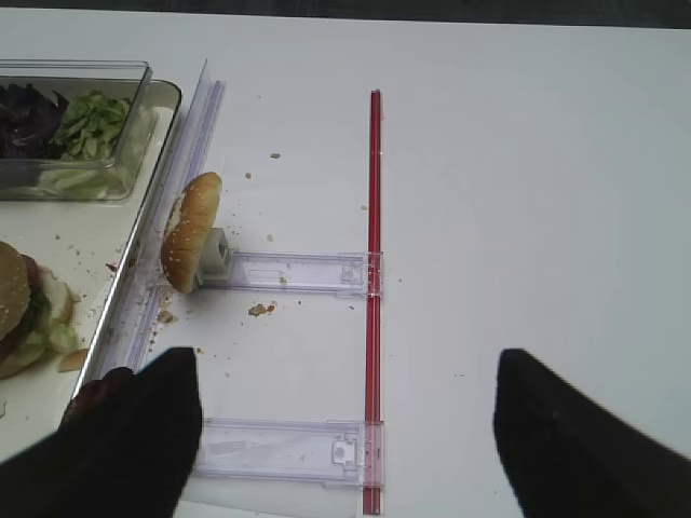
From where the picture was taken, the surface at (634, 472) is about 0.07 m away.
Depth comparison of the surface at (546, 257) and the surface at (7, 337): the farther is the surface at (546, 257).
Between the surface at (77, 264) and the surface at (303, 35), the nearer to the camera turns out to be the surface at (77, 264).
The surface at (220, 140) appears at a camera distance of 0.50 m.
